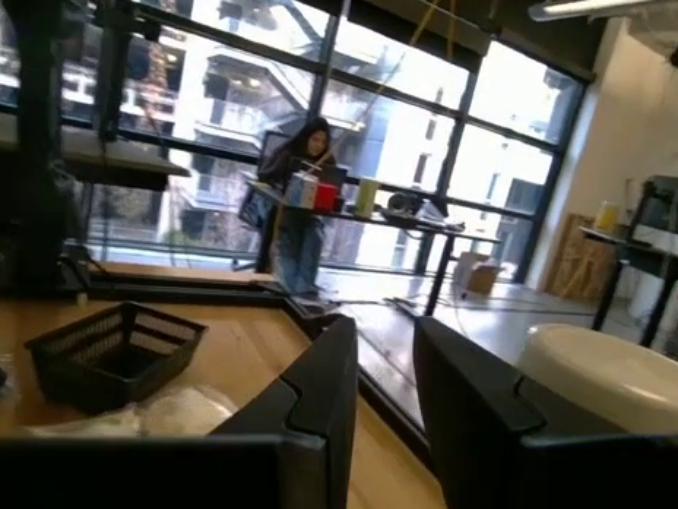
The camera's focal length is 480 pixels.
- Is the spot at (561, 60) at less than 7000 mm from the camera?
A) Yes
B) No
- A
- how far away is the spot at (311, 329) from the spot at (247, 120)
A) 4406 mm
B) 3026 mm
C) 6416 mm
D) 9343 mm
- B
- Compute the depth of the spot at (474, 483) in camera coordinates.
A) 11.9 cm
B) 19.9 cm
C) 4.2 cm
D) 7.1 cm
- D
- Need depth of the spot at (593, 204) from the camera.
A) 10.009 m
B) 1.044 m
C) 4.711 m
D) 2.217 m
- C
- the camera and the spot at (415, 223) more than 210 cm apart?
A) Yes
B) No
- A
